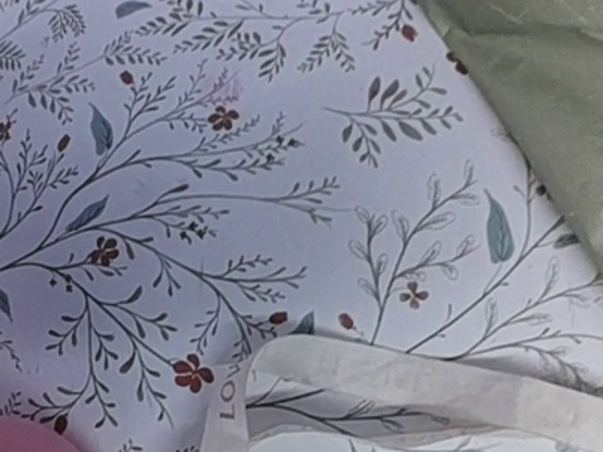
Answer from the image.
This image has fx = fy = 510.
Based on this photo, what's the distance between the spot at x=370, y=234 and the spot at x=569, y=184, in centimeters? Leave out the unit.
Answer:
9.5
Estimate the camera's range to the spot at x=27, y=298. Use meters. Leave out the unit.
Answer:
0.245
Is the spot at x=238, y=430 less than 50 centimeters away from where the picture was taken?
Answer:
Yes
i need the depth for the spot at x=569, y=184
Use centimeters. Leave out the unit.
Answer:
20.6
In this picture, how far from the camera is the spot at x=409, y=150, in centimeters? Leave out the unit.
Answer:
24.1
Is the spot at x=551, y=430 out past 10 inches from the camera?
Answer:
No
